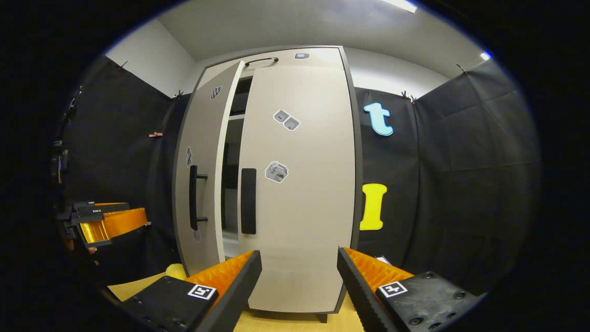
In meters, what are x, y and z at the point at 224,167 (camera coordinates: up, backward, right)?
(-0.004, -0.680, -0.312)

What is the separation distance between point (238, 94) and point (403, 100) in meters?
1.125

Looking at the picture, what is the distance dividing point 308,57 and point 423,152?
0.934 meters

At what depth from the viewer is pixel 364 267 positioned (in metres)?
0.092

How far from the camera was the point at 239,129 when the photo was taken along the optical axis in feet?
1.730

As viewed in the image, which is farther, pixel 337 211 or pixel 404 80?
pixel 404 80

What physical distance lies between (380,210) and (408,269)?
24.07 inches

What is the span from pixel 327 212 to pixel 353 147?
16.6 centimetres

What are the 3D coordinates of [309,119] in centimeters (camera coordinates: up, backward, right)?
(11.6, -34.7, 3.1)

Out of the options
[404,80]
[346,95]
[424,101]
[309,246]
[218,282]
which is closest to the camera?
[218,282]

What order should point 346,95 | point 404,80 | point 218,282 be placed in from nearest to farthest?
1. point 218,282
2. point 346,95
3. point 404,80

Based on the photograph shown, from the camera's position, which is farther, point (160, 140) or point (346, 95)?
point (160, 140)

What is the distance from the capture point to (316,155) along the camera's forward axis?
0.335 meters

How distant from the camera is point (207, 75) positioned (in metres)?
0.474

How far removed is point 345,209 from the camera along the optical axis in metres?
0.315

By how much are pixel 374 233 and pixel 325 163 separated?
0.861 m

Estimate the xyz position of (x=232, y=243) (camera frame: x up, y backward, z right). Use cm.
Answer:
(-29.6, -47.6, -21.6)

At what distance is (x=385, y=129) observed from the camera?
3.058 ft

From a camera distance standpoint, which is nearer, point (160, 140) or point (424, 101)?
point (424, 101)

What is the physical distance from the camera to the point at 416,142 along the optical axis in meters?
0.879

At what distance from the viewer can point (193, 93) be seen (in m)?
0.451

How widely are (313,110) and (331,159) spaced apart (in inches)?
5.27

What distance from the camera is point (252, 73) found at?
437 mm
